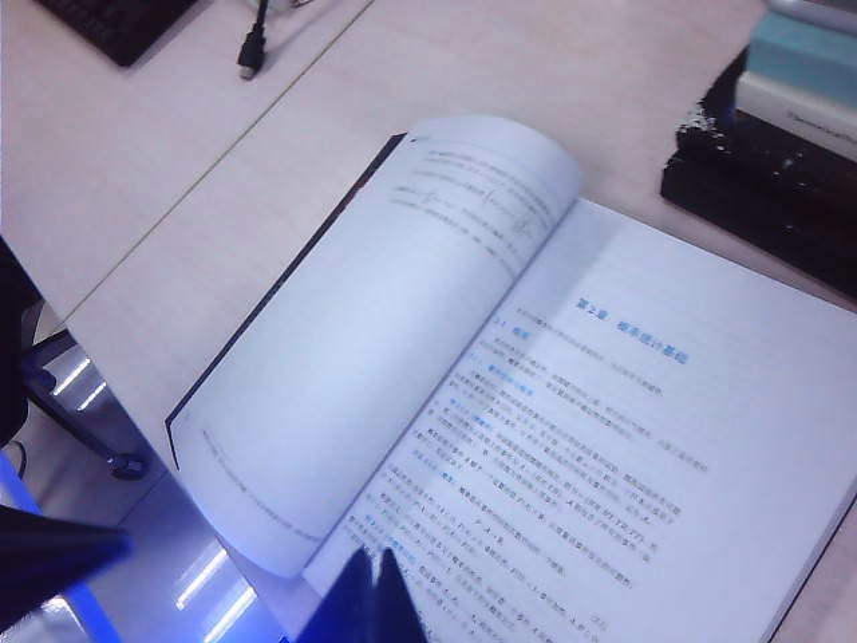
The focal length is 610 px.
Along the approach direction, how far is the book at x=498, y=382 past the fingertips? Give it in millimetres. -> 197
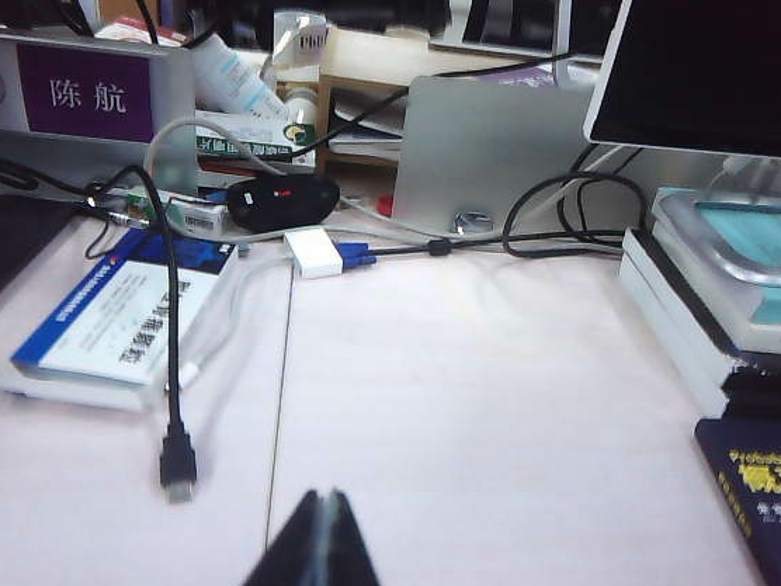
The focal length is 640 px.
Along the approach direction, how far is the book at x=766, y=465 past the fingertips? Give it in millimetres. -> 241
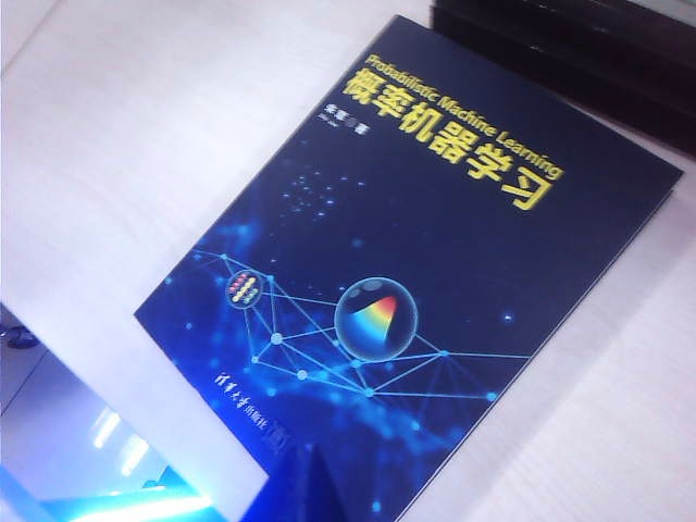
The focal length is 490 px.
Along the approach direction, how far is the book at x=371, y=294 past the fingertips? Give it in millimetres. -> 167
